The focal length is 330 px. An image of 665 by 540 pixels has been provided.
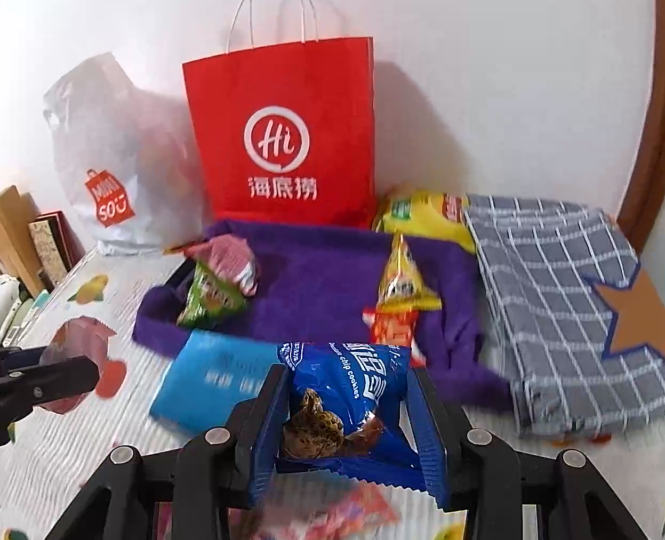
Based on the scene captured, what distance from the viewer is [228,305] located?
33.1 cm

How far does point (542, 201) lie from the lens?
0.405 metres

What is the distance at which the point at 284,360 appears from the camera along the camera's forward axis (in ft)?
0.374

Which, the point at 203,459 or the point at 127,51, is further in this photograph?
the point at 127,51

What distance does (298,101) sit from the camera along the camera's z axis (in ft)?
1.087

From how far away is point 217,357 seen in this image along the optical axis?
23.2 cm

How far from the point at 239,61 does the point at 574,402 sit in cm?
47.3

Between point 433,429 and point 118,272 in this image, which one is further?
point 118,272

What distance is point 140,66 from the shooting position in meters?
0.409

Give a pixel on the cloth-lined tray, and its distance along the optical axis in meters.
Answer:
(321,290), 0.374 meters

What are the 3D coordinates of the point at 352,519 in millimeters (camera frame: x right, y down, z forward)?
(12, 168, 175)

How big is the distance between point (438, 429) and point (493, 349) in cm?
26.0

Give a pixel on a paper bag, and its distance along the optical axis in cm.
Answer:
(283, 130), 36.0 cm

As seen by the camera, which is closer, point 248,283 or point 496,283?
point 496,283

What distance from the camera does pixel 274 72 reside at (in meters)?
0.313

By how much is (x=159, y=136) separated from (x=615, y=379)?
2.075 ft

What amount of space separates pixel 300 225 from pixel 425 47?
0.303 meters

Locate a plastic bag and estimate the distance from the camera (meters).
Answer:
(118, 184), 0.389 meters

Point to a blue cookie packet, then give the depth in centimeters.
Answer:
[347, 392], 10.1 centimeters

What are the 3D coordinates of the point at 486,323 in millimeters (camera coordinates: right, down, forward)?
(165, 56, 323)

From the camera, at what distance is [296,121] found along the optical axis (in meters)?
0.348
